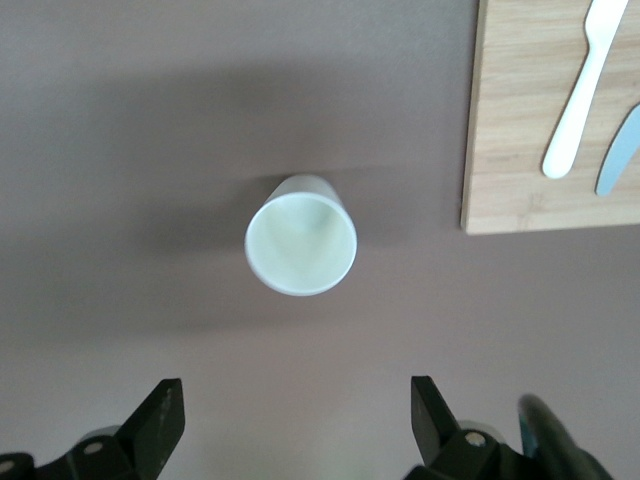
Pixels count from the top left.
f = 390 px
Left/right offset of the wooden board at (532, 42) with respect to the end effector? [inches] 6.3 right
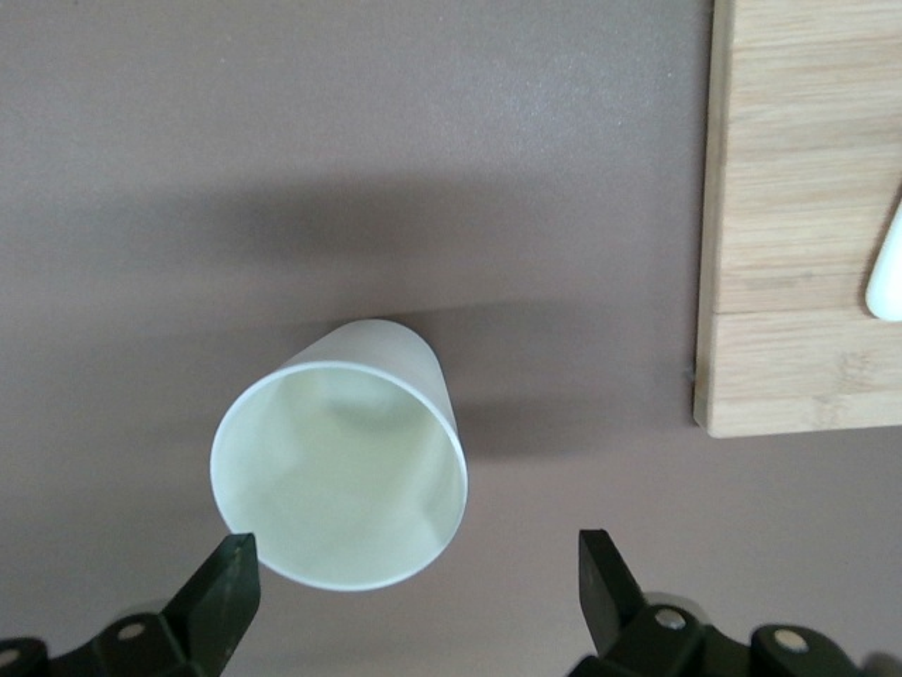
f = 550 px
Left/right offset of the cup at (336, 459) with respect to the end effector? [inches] 1.4 left
